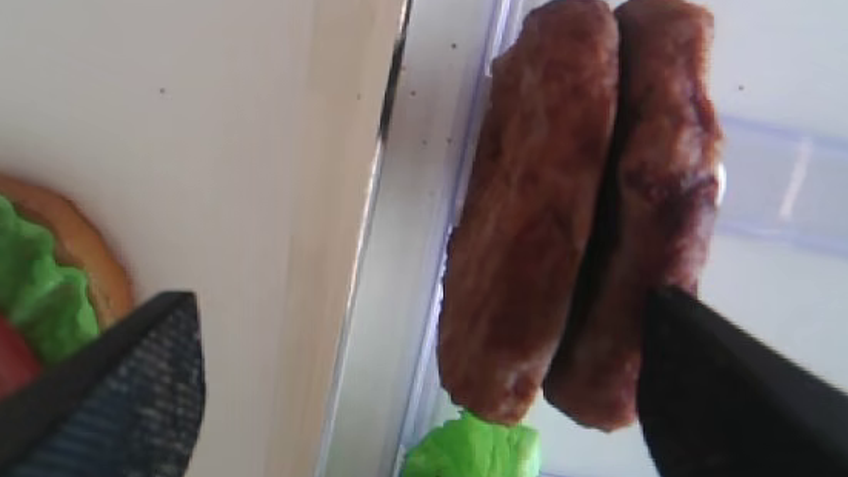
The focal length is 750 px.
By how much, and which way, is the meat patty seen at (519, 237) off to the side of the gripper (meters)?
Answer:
right 0.017
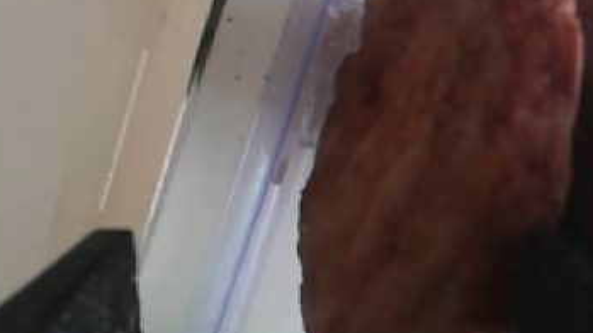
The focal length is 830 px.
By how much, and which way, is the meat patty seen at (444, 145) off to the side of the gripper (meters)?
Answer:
right 0.017
